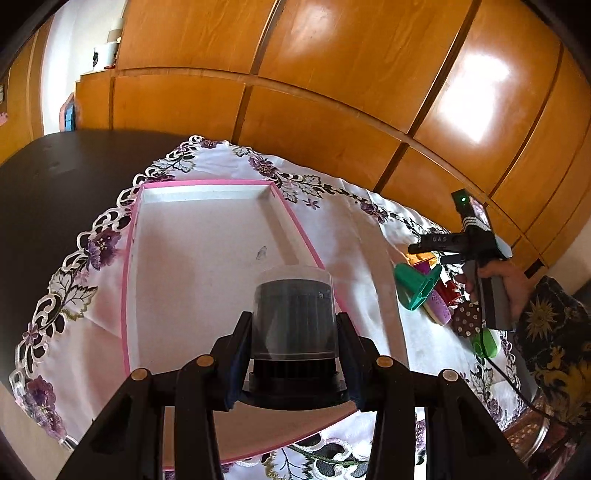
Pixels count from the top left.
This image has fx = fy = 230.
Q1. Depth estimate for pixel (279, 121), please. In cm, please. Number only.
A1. 44.2

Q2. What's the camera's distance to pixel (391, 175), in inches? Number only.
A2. 20.8

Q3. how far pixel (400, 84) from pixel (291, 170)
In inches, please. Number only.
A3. 12.8

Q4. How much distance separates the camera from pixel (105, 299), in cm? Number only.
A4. 15.9

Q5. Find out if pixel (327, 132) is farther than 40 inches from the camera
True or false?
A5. False.

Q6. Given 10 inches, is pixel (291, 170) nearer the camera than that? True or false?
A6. False.

